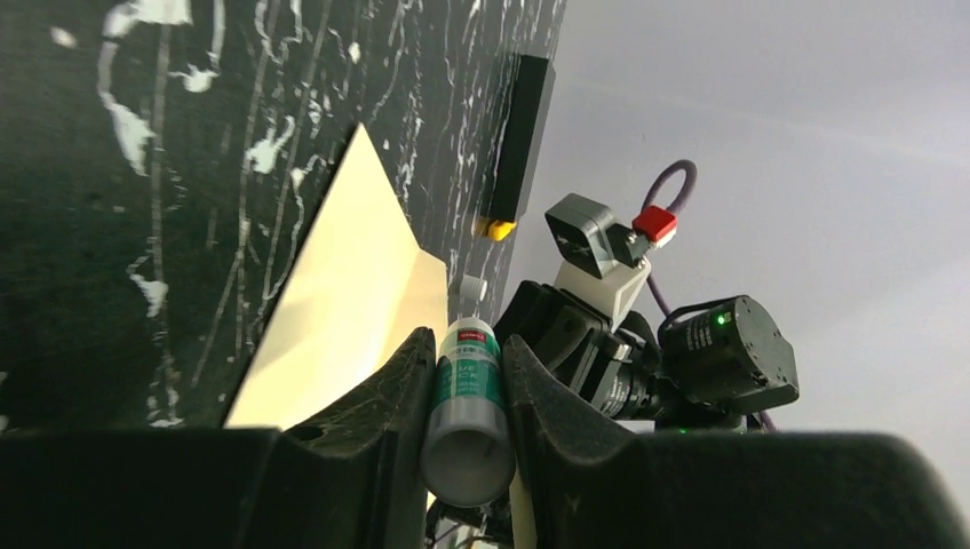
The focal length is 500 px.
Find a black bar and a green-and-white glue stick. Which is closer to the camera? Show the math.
Black bar: pixel (519, 137), depth ≈ 48.1 cm
Green-and-white glue stick: pixel (467, 400), depth ≈ 10.4 cm
Comparison: 10.4 < 48.1
Answer: green-and-white glue stick
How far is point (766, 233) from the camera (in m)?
0.740
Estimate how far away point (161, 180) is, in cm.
10.2
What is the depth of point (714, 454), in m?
0.033
